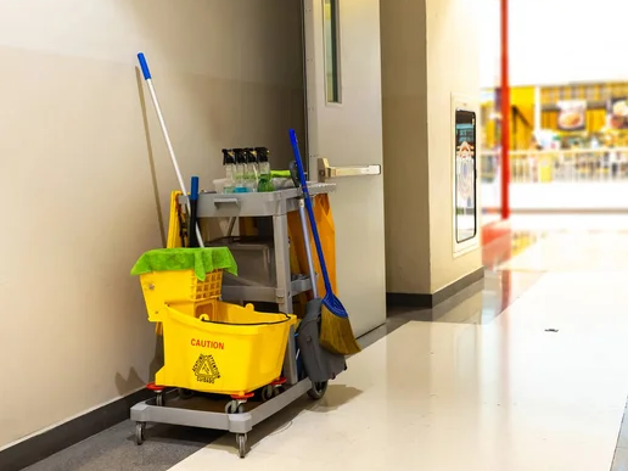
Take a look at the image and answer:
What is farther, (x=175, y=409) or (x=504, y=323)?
(x=504, y=323)

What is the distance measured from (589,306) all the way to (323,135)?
243 cm

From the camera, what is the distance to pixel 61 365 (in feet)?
9.66

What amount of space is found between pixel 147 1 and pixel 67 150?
833mm

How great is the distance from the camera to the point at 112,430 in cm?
315

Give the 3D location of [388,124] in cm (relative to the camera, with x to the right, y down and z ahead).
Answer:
(53, -78, 555)

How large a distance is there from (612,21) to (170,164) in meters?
11.2

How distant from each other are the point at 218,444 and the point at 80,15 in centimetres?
173

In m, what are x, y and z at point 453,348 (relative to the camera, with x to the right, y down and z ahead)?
(0.76, 0.62, 4.29)

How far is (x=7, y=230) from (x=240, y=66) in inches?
71.8

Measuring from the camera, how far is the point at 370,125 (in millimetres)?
4697

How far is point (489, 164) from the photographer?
1353cm

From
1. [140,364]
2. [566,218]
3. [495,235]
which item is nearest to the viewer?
[140,364]

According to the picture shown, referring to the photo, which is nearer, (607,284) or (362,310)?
(362,310)

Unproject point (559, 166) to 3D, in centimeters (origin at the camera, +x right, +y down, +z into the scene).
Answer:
(410, -116, 1317)

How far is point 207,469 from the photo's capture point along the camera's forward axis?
8.88ft

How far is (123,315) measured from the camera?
3.27m

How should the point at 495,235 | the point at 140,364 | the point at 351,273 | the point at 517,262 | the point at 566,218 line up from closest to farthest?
the point at 140,364, the point at 351,273, the point at 517,262, the point at 495,235, the point at 566,218

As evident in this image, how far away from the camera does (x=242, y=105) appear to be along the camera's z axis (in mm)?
4183

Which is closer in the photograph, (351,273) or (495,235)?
(351,273)

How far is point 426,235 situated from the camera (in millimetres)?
5547

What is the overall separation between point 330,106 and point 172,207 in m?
1.32

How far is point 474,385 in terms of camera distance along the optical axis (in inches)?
141
